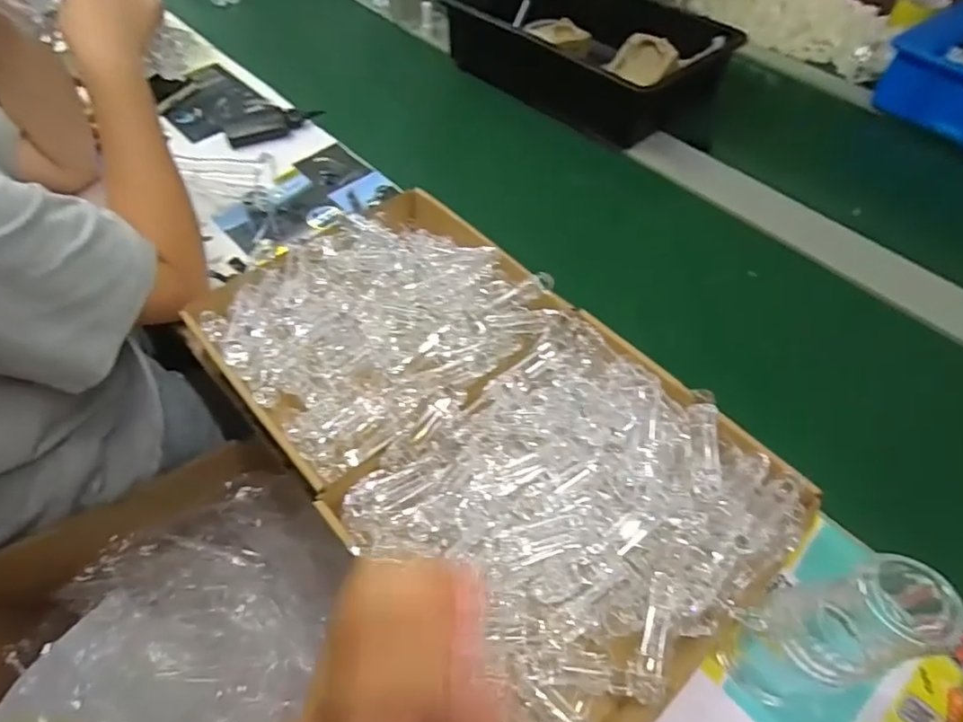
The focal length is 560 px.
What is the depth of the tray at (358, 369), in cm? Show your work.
Edge pixels: (257, 422), (511, 258)
Actual size ≈ 31.5 cm
Size in pixels = √((511 - 257)² + (422 - 258)²) = 302 px
Depth = focal length · actual size / size in pixels = 560 · 31.5 / 302 = 58.4 cm
